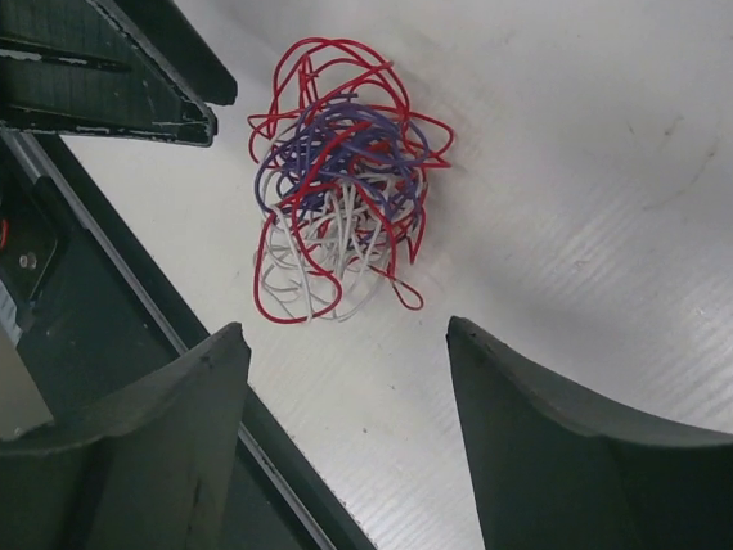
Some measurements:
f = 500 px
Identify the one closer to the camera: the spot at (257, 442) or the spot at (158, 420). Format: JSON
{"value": "spot at (158, 420)"}
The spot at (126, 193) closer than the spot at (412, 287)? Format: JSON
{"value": false}
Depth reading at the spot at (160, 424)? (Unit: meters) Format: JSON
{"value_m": 0.080}
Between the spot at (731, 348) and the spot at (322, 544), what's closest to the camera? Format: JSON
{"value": "spot at (731, 348)"}
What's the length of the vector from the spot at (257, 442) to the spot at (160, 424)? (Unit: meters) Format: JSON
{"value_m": 0.227}
